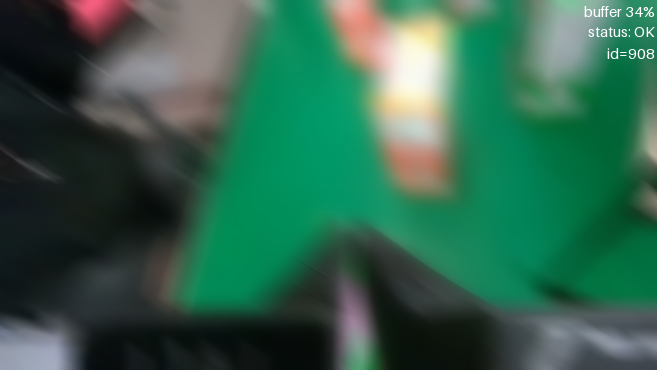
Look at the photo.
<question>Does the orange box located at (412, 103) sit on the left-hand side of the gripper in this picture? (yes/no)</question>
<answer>no</answer>
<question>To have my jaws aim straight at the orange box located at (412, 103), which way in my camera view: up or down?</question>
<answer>In this camera frame, the fingers aim at the orange box located at (412, 103) once they move up.</answer>
